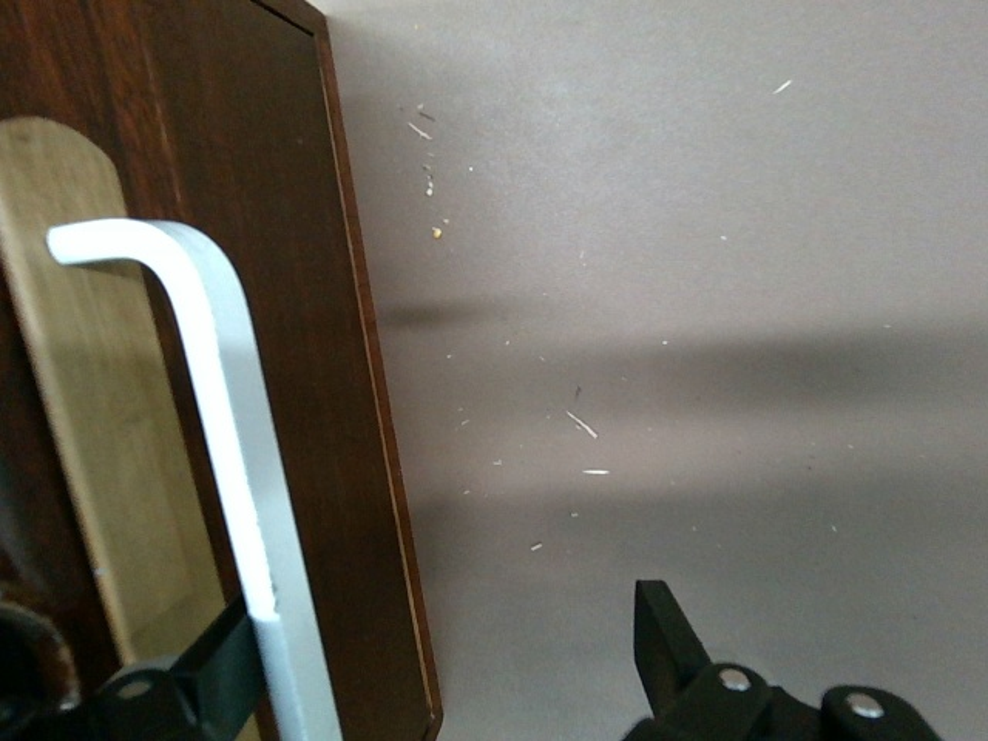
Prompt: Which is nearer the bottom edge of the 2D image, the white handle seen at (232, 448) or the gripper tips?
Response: the gripper tips

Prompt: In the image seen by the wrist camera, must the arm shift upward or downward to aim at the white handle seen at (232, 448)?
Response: up

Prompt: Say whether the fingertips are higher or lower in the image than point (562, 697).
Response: higher

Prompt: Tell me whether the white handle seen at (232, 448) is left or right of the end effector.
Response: left

